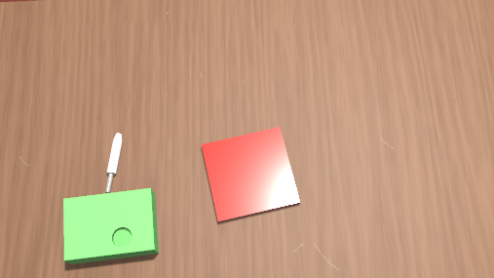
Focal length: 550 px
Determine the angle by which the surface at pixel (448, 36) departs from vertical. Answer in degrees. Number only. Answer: 90
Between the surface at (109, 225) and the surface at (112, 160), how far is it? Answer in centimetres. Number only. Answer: 6
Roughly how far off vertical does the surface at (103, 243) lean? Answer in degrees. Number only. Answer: 90
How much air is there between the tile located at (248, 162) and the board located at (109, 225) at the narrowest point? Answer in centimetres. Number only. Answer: 5
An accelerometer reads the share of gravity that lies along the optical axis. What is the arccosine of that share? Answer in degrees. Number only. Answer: 22
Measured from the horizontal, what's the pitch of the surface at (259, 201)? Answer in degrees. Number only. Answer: 0
